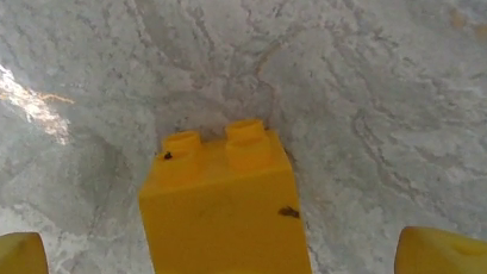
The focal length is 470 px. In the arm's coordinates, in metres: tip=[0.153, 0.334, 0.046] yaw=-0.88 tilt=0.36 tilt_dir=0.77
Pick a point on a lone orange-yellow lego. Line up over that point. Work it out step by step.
Lone orange-yellow lego: pixel (226, 248)
Spot straight below the gripper: (222, 251)
Offset right in the picture ≈ 0.001 m
Offset up in the picture ≈ 0.001 m
Picture right, in the arm's axes = (cos(yaw), sin(yaw)) = (cos(-0.88), sin(-0.88)) = (0.637, -0.771)
Picture up, in the arm's axes = (-sin(yaw), cos(yaw)) = (0.771, 0.637)
Move = offset right · picture right + offset up · picture up = 0.001 · (0.637, -0.771) + 0.001 · (0.771, 0.637) = (0.001, 0.000) m
Target = tip + move = (0.153, 0.334) + (0.001, 0.000) = (0.154, 0.334) m
Length of the move = √(0.001² + 0.000²) = 0.001 m
Lined up already (within 0.02 m)? 0.001 < 0.02, so yes
